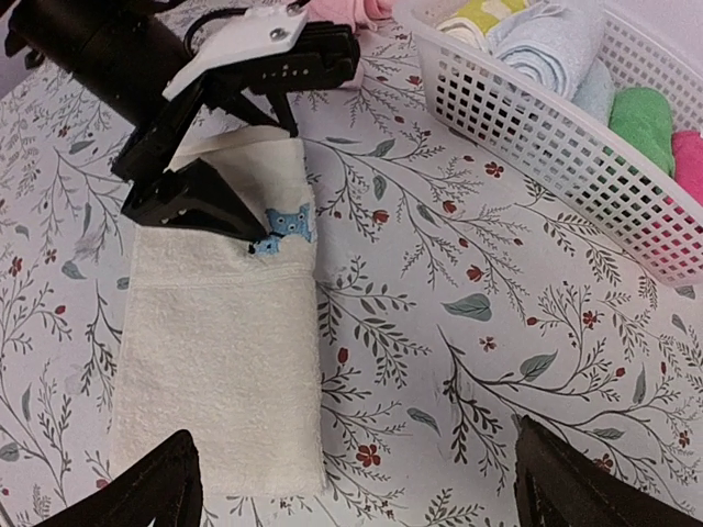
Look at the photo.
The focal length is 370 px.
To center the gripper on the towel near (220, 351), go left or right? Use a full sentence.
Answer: For alignment with the towel near (220, 351), the direction of travel is left.
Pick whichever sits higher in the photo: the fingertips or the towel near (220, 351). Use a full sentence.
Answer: In the photo, the towel near (220, 351) appears higher than the fingertips.
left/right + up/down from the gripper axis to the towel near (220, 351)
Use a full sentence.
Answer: The in-plane displacement from the gripper axis to the towel near (220, 351) amounts to 0.079 metres to the left and 0.049 metres down.
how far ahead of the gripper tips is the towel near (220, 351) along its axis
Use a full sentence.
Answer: Along where the gripper points, the separation between its tips and the towel near (220, 351) is 0.102 metres.
